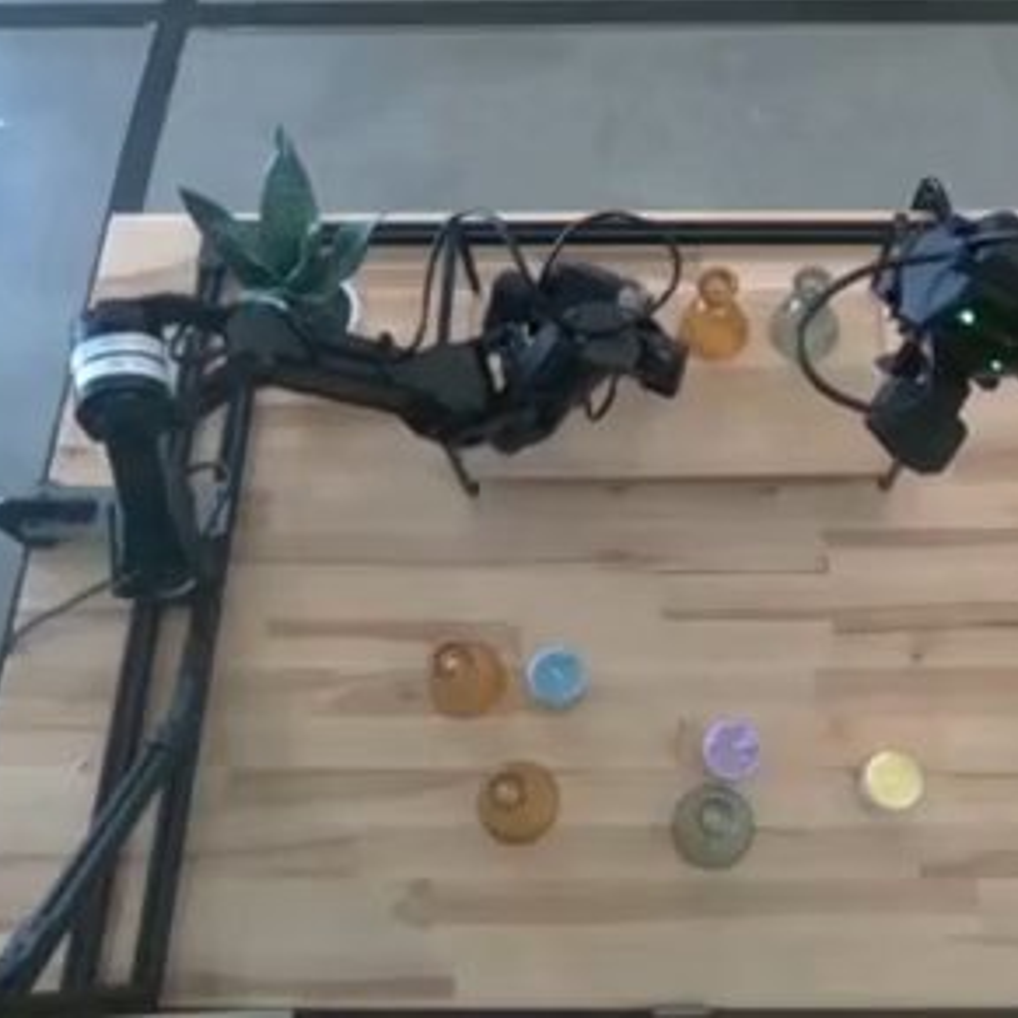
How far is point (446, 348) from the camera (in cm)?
85.3
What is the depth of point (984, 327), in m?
0.63
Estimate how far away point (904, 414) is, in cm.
72.0
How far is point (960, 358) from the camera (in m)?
0.73
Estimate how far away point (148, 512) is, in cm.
86.9
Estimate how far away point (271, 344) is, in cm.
72.4
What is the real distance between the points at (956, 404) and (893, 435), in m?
0.06
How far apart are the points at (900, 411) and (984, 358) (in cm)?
6.2
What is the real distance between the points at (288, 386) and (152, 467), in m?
0.14
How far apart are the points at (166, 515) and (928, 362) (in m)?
0.60
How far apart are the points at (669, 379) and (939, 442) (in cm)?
29.2
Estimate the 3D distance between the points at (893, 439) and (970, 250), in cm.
15.7
